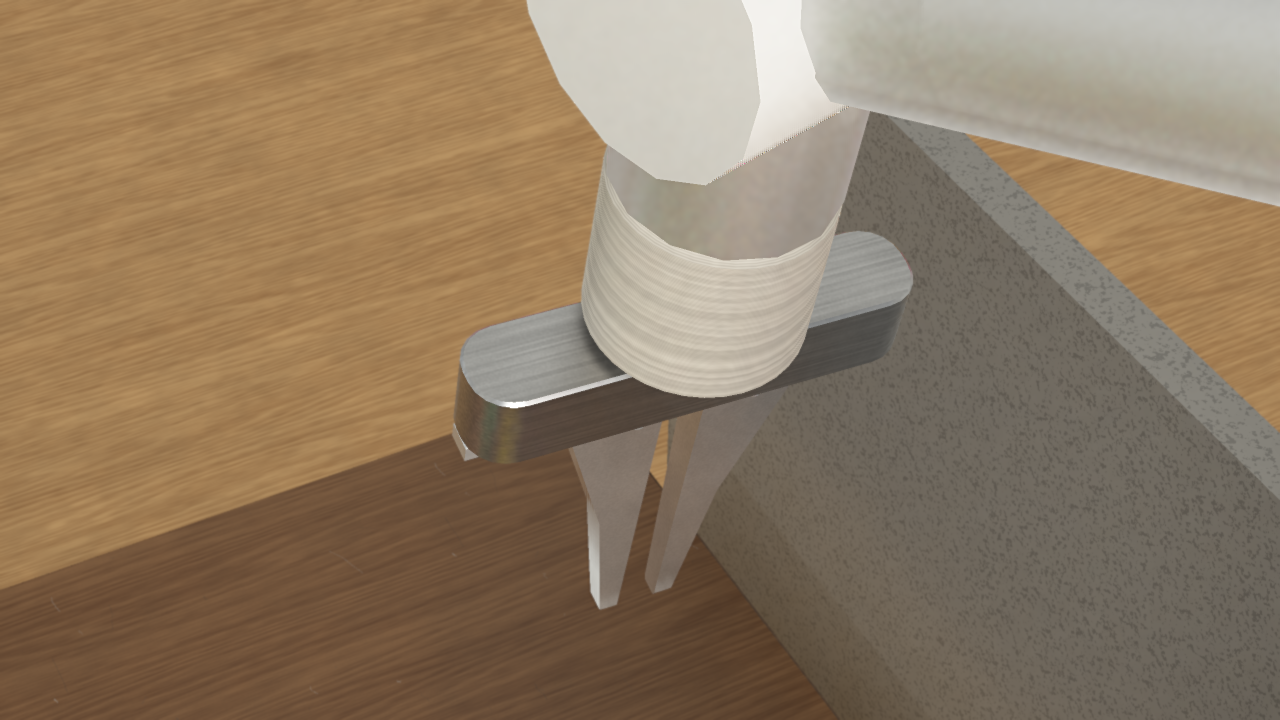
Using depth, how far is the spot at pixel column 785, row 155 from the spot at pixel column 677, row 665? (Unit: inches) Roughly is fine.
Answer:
21 in.
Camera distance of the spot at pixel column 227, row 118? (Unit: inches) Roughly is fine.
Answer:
110 in.
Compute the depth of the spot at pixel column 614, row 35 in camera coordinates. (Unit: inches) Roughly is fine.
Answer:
21 in.
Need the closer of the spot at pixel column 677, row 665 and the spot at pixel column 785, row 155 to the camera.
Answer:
The spot at pixel column 785, row 155.
